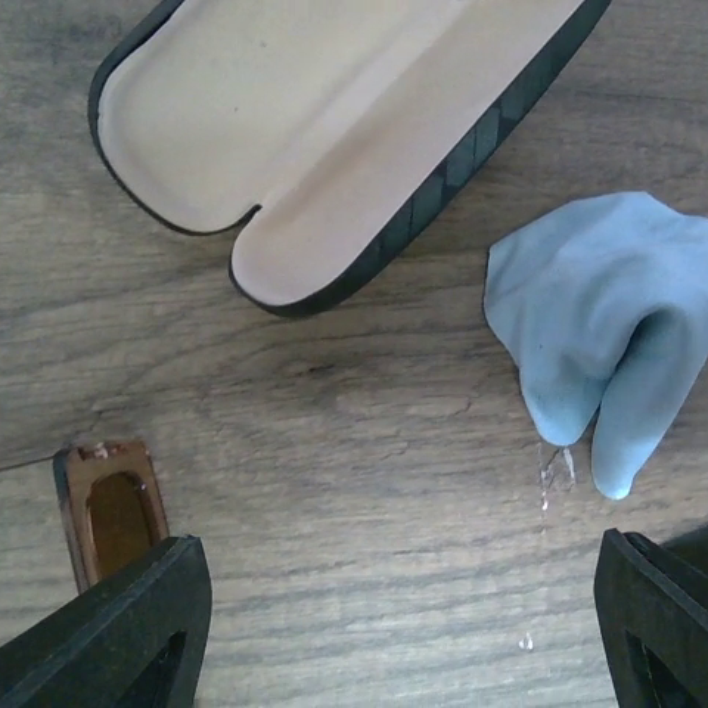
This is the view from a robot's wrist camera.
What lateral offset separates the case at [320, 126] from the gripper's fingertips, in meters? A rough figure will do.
left 0.03
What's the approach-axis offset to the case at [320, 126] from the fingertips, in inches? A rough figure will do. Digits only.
6
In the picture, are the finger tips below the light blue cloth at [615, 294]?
yes
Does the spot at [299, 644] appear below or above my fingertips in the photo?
below
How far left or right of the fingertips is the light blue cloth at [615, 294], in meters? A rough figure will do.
right 0.06
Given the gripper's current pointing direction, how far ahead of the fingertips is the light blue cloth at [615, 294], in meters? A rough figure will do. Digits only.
0.09
